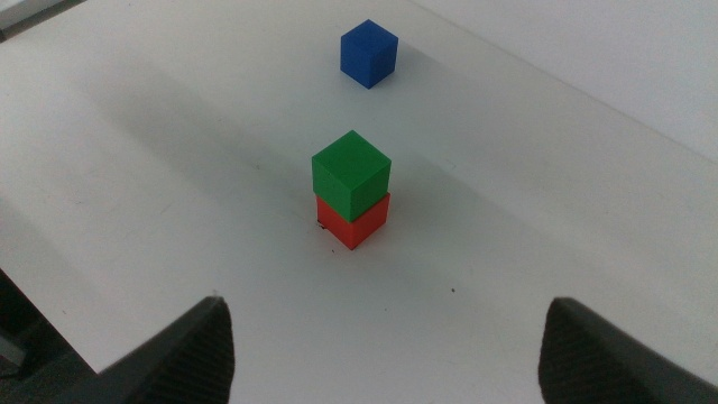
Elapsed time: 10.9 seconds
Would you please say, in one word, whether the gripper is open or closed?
Open
The blue cube at (369, 52) is how far from the camera? Tell me briefly.
57.8 cm, roughly.
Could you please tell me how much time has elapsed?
10.9 seconds
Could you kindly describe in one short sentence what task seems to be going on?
The robot seems to be stacking coloured blocks.
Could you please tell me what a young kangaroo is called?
A joey
Find how much deeper the surface at (525, 53) is than the red cube at (357, 231) in this image. Tell me briefly.
17.6 cm, approximately.
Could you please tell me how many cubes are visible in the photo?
Three cubes
